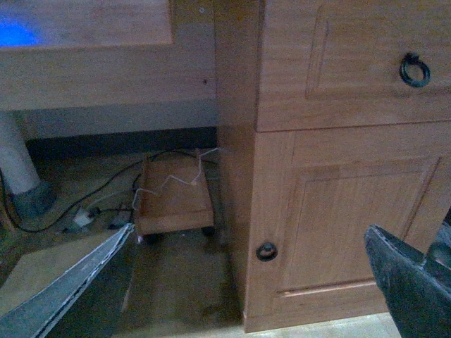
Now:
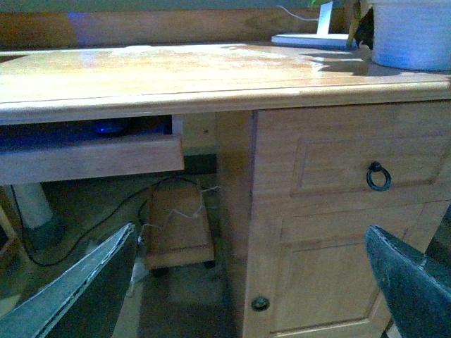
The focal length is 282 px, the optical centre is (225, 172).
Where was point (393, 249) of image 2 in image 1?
on the gripper
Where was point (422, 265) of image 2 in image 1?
on the gripper
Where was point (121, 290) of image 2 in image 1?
on the gripper
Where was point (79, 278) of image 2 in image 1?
on the gripper
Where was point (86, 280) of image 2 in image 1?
on the gripper
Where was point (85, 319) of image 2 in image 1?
on the gripper
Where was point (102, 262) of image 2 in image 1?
on the gripper
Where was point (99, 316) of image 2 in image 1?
on the gripper
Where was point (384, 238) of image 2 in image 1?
on the gripper
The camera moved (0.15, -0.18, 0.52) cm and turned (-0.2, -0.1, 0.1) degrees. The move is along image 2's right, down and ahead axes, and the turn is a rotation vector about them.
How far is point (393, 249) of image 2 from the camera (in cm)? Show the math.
Same point in image 1: it moves with the camera, so can't triangulate
Depth by eye ≈ 8.5 cm
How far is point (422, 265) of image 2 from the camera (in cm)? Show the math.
Same point in image 1: it moves with the camera, so can't triangulate
Depth by eye ≈ 7.6 cm
